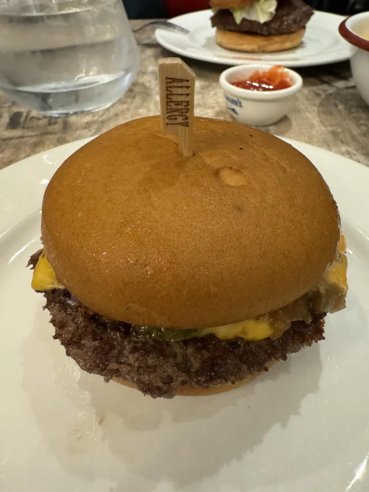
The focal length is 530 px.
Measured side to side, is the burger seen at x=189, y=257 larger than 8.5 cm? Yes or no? Yes.
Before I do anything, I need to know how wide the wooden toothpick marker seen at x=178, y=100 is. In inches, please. 0.5 in.
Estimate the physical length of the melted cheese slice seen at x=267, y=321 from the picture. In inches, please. 5.0 in.
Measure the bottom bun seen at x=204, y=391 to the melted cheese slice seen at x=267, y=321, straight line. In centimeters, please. 4.5 cm.
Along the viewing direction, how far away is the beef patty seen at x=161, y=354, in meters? 0.207 m.
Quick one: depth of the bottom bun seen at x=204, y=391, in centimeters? 22.3 cm.
